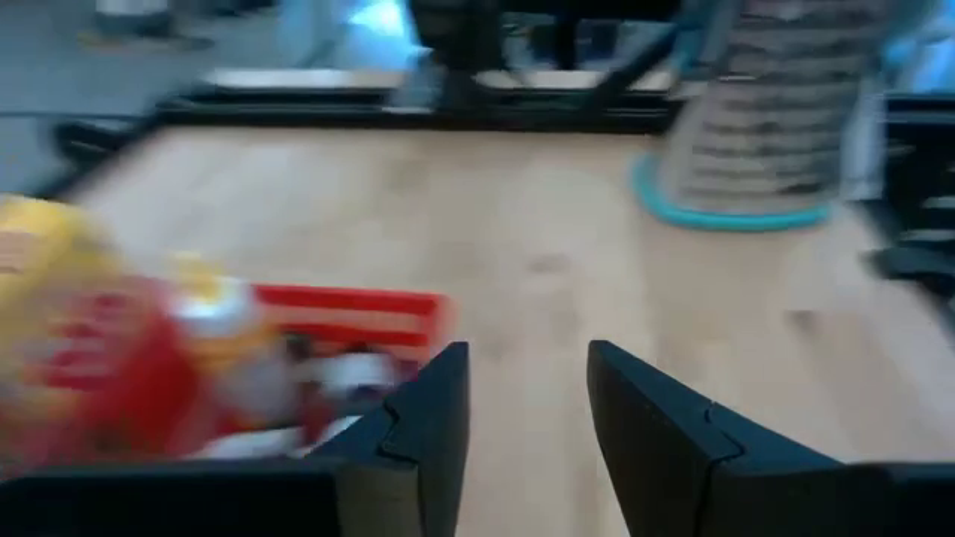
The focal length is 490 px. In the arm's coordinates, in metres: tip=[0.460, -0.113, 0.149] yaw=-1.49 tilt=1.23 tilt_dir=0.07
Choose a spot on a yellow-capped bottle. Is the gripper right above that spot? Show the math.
Yellow-capped bottle: pixel (236, 348)
Going straight down, the gripper lands: below the picture
Gap right in the picture ≈ -0.120 m
Gap up in the picture ≈ 0.074 m
Picture right, in the arm's axes = (cos(yaw), sin(yaw)) = (cos(-1.49), sin(-1.49)) = (0.081, -0.997)
Picture up, in the arm's axes = (-sin(yaw), cos(yaw)) = (0.997, 0.081)
Move = gap right × picture right + gap up × picture up = -0.120 × (0.081, -0.997) + 0.074 × (0.997, 0.081) = (0.064, 0.126) m
Goal = tip + move = (0.460, -0.113) + (0.064, 0.126) = (0.524, 0.013) m
Distance to move = √(0.064² + 0.126²) = 0.141 m
Lined up (within 0.02 m)? 0.141 ≥ 0.02, so no
